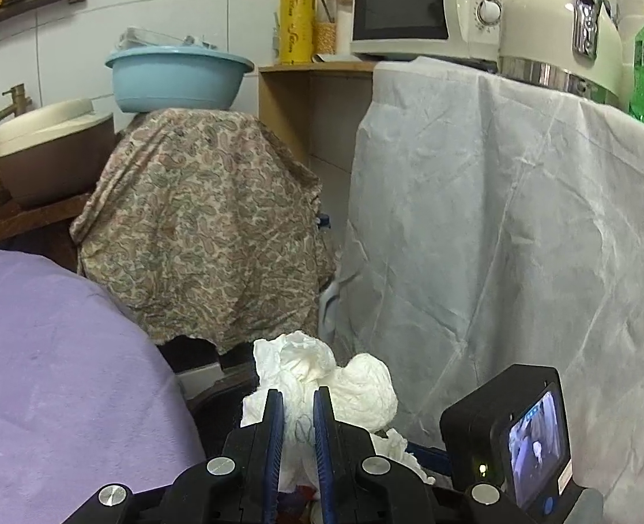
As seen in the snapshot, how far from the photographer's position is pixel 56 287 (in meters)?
0.261

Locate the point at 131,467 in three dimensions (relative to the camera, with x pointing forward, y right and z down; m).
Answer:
(0.147, -0.103, 0.108)

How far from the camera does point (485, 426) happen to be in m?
0.118

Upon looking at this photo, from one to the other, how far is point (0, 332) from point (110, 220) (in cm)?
42.9

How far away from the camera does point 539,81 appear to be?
30.3 cm

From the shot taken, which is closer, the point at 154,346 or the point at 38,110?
the point at 154,346

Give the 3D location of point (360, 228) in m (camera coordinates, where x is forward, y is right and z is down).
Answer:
(0.609, 0.067, -0.059)

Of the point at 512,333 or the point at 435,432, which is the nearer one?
the point at 512,333

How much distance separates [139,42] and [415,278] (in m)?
0.739

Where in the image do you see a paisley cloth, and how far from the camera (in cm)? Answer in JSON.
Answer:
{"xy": [206, 234], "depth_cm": 69.7}

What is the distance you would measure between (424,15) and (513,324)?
55.0 centimetres

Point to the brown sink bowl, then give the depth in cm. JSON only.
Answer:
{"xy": [53, 153], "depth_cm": 47.1}

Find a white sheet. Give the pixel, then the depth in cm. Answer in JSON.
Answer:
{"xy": [557, 245], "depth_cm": 30.0}

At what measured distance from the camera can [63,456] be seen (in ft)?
0.461

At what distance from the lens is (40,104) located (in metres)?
0.724

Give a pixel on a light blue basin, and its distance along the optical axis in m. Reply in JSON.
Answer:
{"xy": [177, 78], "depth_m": 0.603}

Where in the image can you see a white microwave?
[419,0]

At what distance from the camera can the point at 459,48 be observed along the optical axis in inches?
18.89

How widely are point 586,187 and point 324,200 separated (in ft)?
3.222

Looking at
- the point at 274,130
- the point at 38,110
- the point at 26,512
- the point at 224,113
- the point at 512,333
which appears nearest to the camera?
the point at 26,512

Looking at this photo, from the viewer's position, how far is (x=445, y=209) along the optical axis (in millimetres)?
447

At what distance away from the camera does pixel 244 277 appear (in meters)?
0.778
